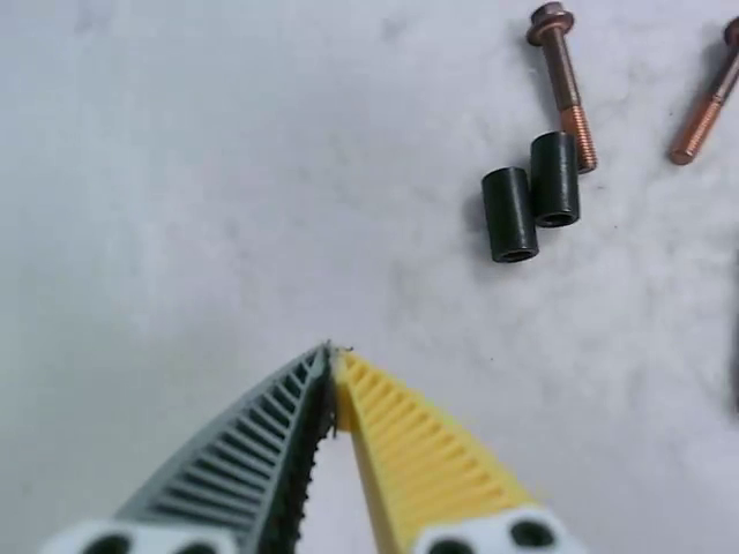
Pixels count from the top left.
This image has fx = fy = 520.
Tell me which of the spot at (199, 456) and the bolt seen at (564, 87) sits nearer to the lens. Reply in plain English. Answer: Going with the spot at (199, 456).
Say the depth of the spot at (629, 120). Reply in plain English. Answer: The camera is 21.8 cm from the spot at (629, 120).
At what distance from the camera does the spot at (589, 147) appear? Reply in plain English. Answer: I'd estimate 21.1 cm.
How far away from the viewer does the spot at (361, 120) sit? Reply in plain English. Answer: It's roughly 22.5 cm from the lens.
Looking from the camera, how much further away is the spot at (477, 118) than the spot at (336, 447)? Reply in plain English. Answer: I'd say 3.1 cm.
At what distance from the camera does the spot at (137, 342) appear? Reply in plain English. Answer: That's 20.5 cm.
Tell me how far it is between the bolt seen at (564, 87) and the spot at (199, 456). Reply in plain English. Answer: About 20.1 cm.
